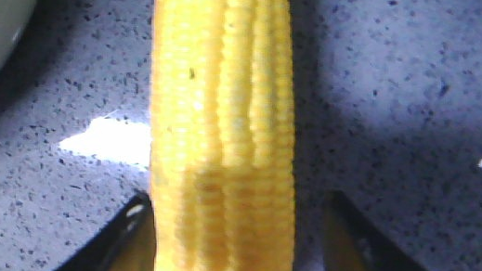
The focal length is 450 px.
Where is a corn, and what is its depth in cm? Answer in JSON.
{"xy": [221, 101], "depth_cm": 12.7}
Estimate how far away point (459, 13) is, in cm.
15.4
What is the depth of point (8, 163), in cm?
19.4
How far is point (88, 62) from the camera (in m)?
0.185
